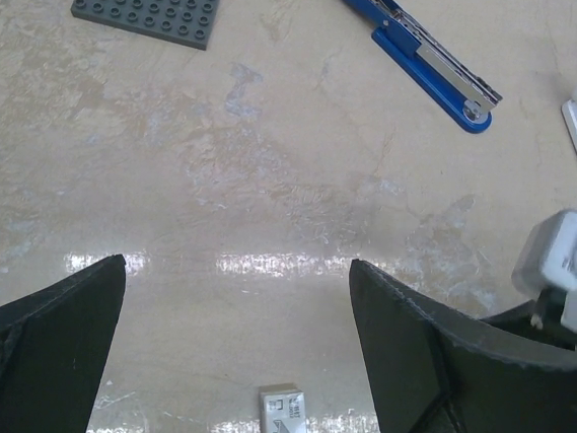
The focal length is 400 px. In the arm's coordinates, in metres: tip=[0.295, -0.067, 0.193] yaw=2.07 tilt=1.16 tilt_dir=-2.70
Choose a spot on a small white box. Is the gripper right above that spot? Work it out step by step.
Small white box: pixel (283, 401)
Spot straight below the gripper: (215, 299)
Offset right in the picture ~ 0.051 m
Offset up in the picture ~ -0.074 m
Picture right, in the arm's axes = (cos(yaw), sin(yaw)) = (cos(2.07), sin(2.07)) = (-0.479, 0.878)
Picture up, in the arm's axes = (-sin(yaw), cos(yaw)) = (-0.878, -0.479)
Move = offset right * picture right + offset up * picture up = 0.051 * (-0.479, 0.878) + (-0.074) * (-0.878, -0.479) = (0.041, 0.080) m
New position = tip + move = (0.295, -0.067) + (0.041, 0.080) = (0.336, 0.013) m
Length of the move = sqrt(0.041**2 + 0.080**2) = 0.090 m
Lined up (within 0.02 m)? 0.090 >= 0.02, so no
